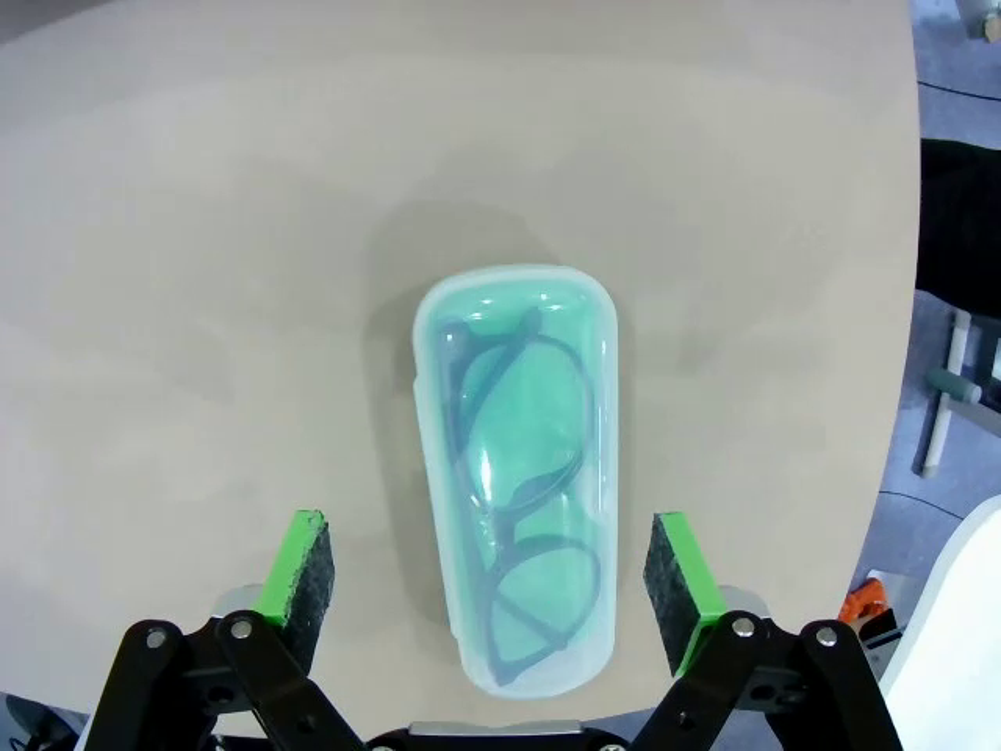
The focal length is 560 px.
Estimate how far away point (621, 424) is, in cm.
20.3
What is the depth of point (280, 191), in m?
0.164
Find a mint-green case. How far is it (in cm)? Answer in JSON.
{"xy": [516, 343], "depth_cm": 16.9}
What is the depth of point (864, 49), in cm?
16.6
